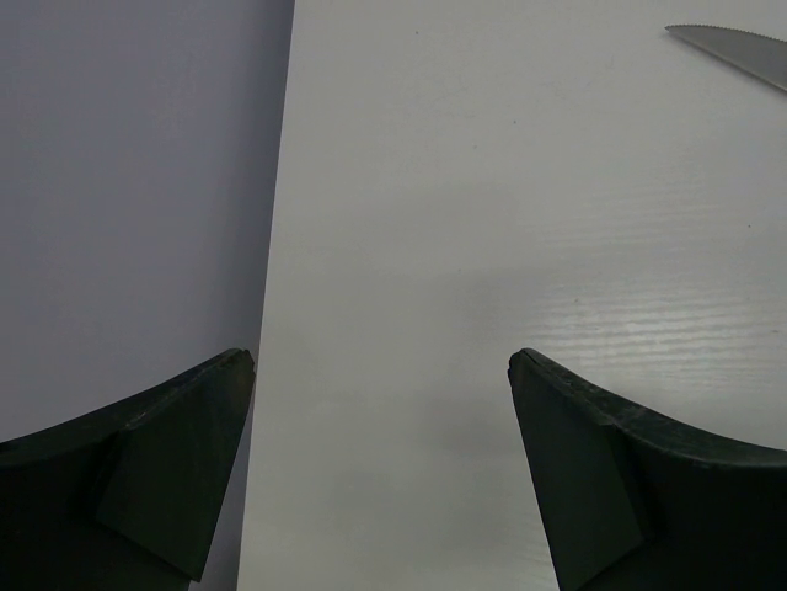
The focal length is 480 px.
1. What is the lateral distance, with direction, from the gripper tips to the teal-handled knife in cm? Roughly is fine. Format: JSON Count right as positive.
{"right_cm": 15}
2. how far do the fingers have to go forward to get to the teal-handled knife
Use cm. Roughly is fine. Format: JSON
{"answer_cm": 12}
